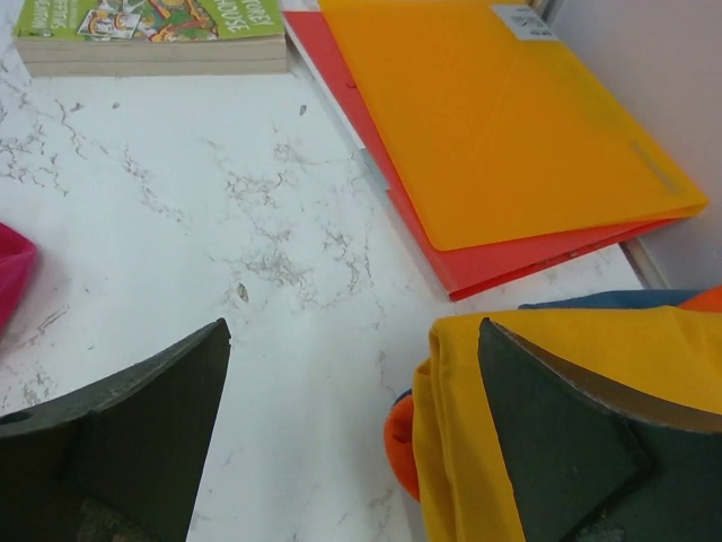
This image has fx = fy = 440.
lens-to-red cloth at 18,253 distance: 24.9 centimetres
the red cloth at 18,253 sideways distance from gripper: left: 19.1 centimetres
